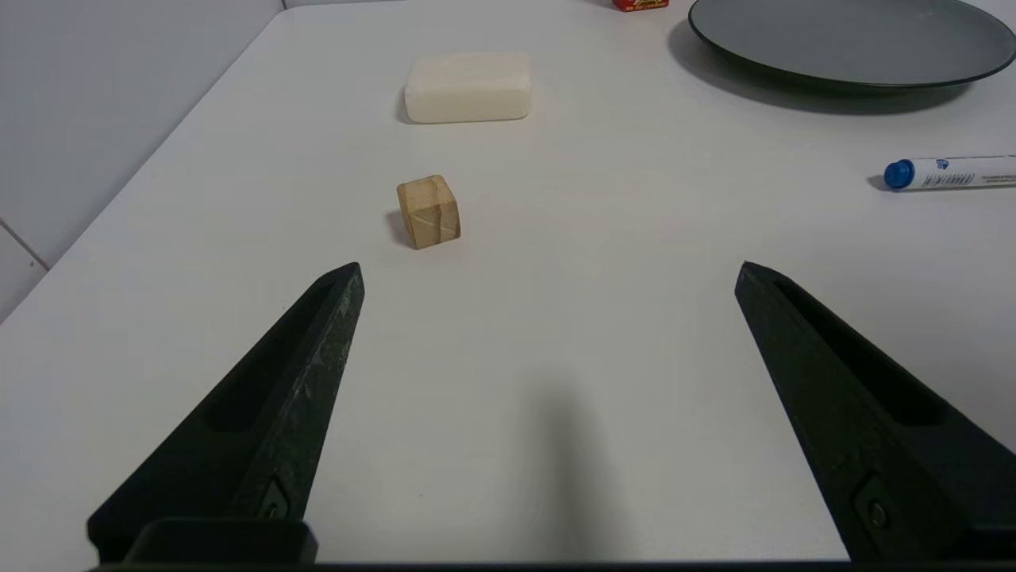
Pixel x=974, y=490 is 11.4 centimetres above the table.
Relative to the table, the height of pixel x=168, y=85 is 2.2 centimetres.
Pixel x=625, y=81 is 0.0 centimetres above the table.
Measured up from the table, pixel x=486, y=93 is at 2.0 centimetres.
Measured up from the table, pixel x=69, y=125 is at 4.4 centimetres.
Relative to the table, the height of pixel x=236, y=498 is 11.8 centimetres.
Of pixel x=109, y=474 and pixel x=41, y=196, pixel x=109, y=474 is lower.
